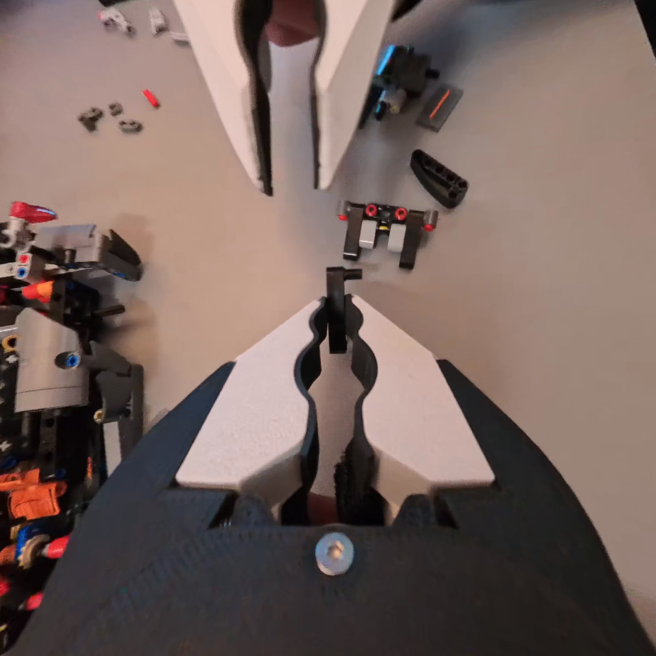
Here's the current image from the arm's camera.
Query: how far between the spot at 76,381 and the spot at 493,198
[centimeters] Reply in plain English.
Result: As the crow flies, the spot at 76,381 to the spot at 493,198 is 23.5 cm.
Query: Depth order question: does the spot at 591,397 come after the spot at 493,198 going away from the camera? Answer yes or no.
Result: no
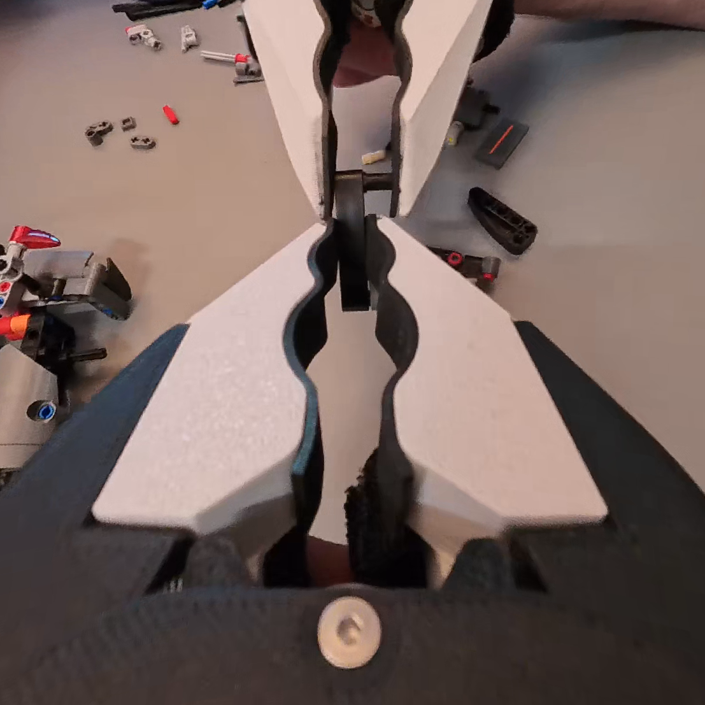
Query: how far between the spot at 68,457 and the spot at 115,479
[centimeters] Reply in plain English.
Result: As the crow flies, the spot at 68,457 to the spot at 115,479 is 0.9 cm.
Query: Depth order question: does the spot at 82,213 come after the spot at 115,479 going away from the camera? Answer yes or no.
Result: yes
